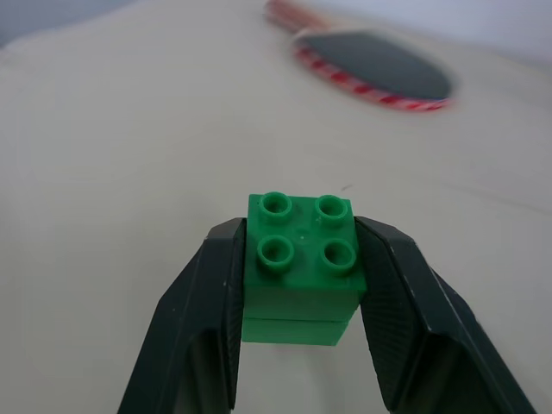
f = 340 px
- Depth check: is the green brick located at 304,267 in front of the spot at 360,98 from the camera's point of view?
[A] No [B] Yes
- [B] Yes
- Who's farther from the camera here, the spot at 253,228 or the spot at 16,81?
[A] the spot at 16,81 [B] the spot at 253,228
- [A] the spot at 16,81
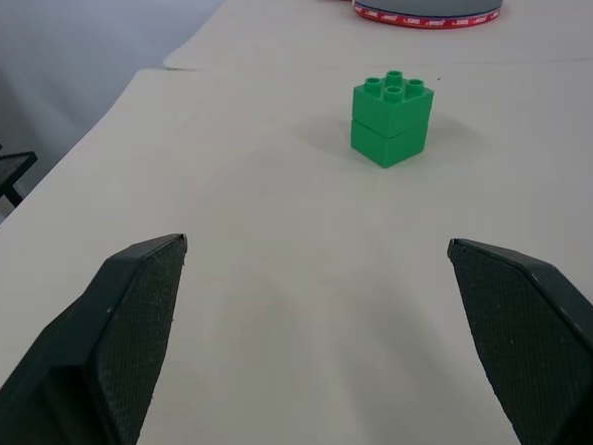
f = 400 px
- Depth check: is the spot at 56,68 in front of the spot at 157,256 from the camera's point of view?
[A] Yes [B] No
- [B] No
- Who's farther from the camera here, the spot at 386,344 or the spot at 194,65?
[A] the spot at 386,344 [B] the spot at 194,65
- [B] the spot at 194,65
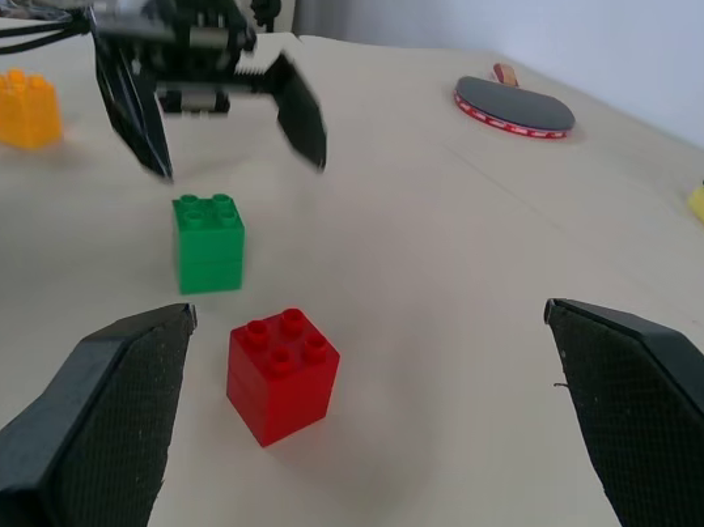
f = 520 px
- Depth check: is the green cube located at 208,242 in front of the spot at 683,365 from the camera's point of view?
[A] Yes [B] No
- [B] No
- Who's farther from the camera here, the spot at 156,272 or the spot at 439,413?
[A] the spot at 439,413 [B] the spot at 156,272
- [B] the spot at 156,272
